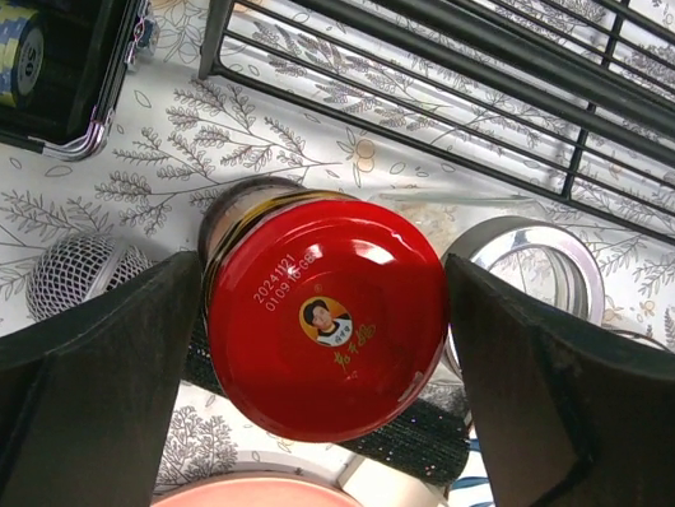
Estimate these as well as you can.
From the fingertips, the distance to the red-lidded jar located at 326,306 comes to 2.4 centimeters.
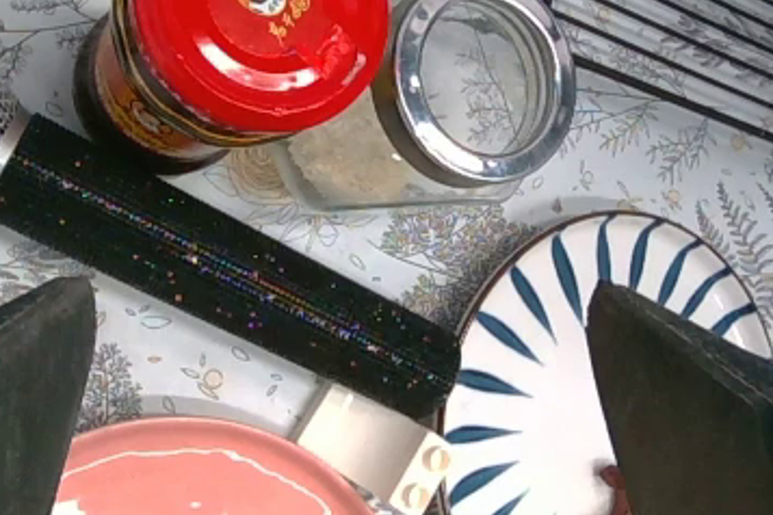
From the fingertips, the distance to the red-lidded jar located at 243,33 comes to 8.1 centimeters.
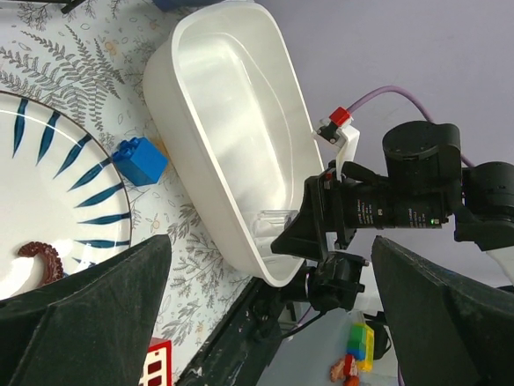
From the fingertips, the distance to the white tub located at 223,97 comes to 41.9 centimeters.
